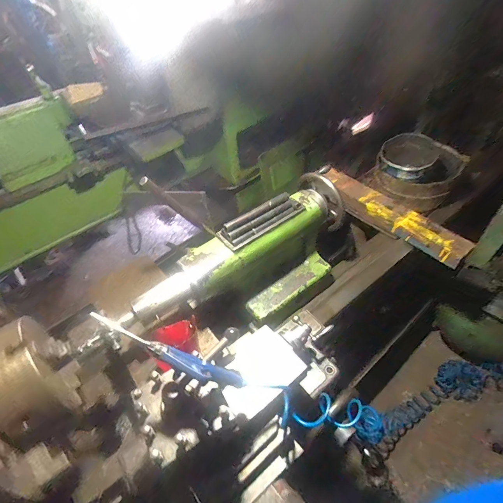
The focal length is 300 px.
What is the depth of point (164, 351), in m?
0.431
